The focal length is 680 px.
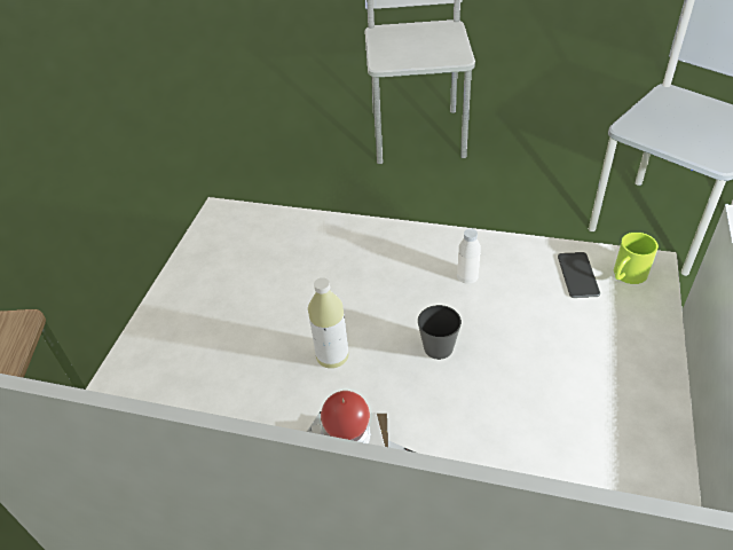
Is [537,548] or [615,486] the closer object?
[537,548]

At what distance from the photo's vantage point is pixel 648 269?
1520mm

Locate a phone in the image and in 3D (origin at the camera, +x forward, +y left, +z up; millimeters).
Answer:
[578,275], at (1559, -489, -1)

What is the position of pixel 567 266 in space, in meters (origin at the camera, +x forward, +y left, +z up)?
(1.581, -0.469, 0.020)

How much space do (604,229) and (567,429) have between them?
157.0 centimetres

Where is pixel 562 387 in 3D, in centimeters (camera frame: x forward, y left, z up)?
(135.6, -39.3, -22.6)

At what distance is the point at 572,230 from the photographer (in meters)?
2.685

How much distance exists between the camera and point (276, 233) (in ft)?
5.693

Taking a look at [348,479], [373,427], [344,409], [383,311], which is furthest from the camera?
[383,311]

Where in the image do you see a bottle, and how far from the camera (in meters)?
(328,325), 1.326 meters

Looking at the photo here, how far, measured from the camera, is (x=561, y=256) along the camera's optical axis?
5.270 ft

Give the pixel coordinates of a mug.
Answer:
[631,262]

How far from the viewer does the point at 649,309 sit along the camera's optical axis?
148.5cm

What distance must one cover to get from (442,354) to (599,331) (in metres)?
0.347

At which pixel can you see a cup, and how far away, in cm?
[439, 327], 144.6 cm

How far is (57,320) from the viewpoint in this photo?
250.3 cm

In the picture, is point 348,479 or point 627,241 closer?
point 348,479

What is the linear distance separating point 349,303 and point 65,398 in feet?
2.524

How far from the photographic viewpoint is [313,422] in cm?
131.4

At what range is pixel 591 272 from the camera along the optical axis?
156.4 centimetres

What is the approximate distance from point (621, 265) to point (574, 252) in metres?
0.145
